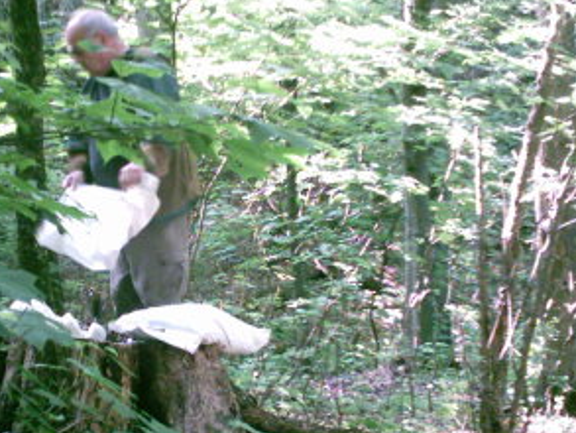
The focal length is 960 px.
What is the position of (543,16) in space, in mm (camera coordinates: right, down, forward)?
(1986, -1556, 7912)

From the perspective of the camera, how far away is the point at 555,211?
21.2 ft

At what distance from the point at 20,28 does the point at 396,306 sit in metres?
7.74

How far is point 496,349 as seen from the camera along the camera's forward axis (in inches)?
253

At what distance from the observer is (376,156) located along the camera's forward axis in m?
12.0

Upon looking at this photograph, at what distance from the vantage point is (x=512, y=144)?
15.5m

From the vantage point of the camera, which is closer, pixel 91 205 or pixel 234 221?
pixel 91 205

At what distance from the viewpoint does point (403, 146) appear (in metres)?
11.0

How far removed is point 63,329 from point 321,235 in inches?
298

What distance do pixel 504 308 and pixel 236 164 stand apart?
4419 millimetres

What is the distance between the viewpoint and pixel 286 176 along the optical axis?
1059cm

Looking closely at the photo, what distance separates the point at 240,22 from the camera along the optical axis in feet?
19.3

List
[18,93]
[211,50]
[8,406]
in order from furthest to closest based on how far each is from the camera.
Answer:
[211,50]
[8,406]
[18,93]

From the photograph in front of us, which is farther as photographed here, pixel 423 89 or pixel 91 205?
pixel 423 89

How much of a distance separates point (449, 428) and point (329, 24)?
3046 mm

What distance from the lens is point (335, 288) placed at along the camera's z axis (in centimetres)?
785

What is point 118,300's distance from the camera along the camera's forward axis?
16.7 ft

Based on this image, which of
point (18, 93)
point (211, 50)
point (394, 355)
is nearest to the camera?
point (18, 93)

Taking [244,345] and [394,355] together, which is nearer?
[244,345]

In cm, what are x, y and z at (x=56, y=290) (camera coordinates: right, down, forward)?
(-116, 37, 469)

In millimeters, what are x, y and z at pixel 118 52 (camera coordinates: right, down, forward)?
(-666, -645, 3757)

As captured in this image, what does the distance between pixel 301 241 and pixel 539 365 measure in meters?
2.73

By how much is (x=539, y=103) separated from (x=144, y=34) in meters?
2.62
